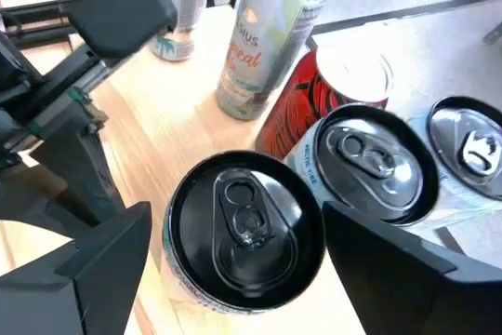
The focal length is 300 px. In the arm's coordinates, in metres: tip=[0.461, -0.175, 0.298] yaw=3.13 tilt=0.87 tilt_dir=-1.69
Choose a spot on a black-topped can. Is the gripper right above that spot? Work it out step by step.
Black-topped can: at (244, 228)
Spot straight below the gripper: (244, 217)
Offset right in the picture ≈ -0.002 m
Offset up in the picture ≈ -0.006 m
Picture right, in the arm's axes = (cos(yaw), sin(yaw)) = (cos(3.13), sin(3.13)) = (-1.000, 0.012)
Picture up, in the arm's axes = (-sin(yaw), cos(yaw)) = (-0.012, -1.000)
Move = offset right · picture right + offset up · picture up = -0.002 · (-1.000, 0.012) + (-0.006) · (-0.012, -1.000) = (0.002, 0.006) m
Target = tip + move = (0.461, -0.175) + (0.002, 0.006) = (0.463, -0.169) m
Length of the move = √(0.002² + 0.006²) = 0.006 m
Lined up (within 0.02 m)? 0.006 < 0.02, so yes
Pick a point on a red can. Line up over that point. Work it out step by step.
Red can: at (342, 80)
Spot straight below the gripper: (244, 217)
Offset right in the picture ≈ 0.070 m
Offset up in the picture ≈ 0.098 m
Picture right, in the arm's axes = (cos(yaw), sin(yaw)) = (cos(3.13), sin(3.13)) = (-1.000, 0.012)
Picture up, in the arm's axes = (-sin(yaw), cos(yaw)) = (-0.012, -1.000)
Move = offset right · picture right + offset up · picture up = 0.070 · (-1.000, 0.012) + 0.098 · (-0.012, -1.000) = (-0.071, -0.097) m
Target = tip + move = (0.461, -0.175) + (-0.071, -0.097) = (0.390, -0.272) m
Length of the move = √((-0.071)² + (-0.097)²) = 0.120 m
Already lined up (within 0.02 m)? 0.120 ≥ 0.02, so no
